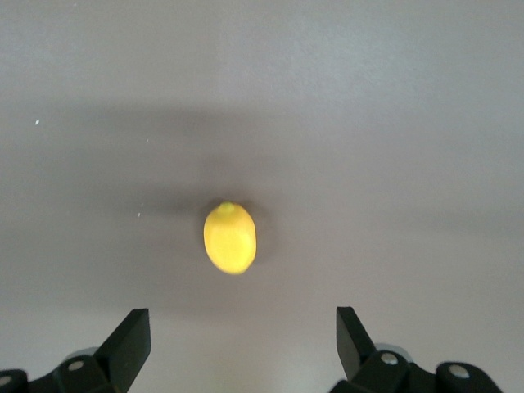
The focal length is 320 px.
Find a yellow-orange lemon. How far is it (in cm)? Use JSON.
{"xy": [230, 238], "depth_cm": 36.0}
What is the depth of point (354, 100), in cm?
35.5
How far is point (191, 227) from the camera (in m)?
0.41
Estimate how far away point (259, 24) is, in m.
0.33
